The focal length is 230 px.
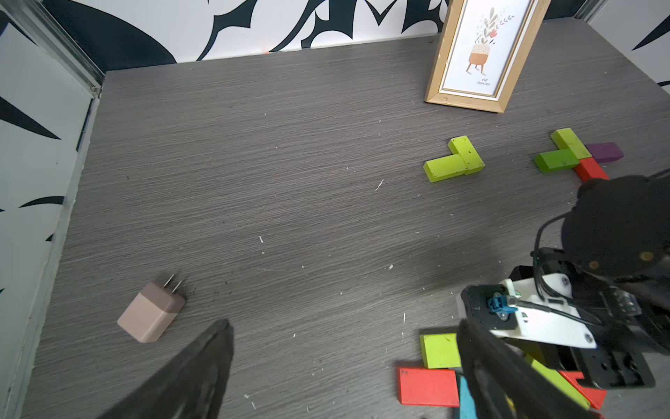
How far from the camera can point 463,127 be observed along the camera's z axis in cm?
41.4

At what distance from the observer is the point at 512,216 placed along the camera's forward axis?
343mm

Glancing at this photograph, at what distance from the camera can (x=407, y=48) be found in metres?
0.51

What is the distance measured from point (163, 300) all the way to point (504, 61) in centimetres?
57.1

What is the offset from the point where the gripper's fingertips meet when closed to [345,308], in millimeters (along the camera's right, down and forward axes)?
(5, 70, 185)

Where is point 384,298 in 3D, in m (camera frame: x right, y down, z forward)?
(0.053, 0.111, 0.287)

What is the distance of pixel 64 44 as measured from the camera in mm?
406

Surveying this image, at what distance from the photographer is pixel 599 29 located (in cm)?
57.5

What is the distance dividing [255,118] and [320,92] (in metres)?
0.13

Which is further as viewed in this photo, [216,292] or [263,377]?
[216,292]

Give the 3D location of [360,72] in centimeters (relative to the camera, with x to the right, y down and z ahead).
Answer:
(3.9, -24.1, 47.0)

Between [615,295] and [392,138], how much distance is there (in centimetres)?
30.2

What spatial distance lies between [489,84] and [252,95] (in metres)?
0.42

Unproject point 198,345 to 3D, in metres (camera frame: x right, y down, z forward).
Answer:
(-0.047, 0.044, 0.076)

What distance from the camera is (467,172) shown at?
36.3 cm

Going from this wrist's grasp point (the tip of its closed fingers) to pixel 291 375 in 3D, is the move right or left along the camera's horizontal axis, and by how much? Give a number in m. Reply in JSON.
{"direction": "left", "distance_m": 0.054}

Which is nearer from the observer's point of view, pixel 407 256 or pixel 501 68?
pixel 407 256

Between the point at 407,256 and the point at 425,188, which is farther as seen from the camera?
the point at 425,188

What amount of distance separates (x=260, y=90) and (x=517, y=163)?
1.525 ft

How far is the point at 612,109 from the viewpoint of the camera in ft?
1.48

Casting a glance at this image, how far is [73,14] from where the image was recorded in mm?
384

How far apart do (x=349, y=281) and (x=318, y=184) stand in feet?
0.46

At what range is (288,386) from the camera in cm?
24.6

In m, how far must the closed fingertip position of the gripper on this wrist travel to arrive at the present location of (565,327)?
0.20

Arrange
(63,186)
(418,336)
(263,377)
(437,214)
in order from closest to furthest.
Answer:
(263,377) < (418,336) < (437,214) < (63,186)

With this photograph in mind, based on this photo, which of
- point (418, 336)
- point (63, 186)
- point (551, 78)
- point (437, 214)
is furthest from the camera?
point (551, 78)

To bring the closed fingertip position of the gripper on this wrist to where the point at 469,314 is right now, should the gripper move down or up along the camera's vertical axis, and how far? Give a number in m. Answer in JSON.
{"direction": "down", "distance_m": 0.035}
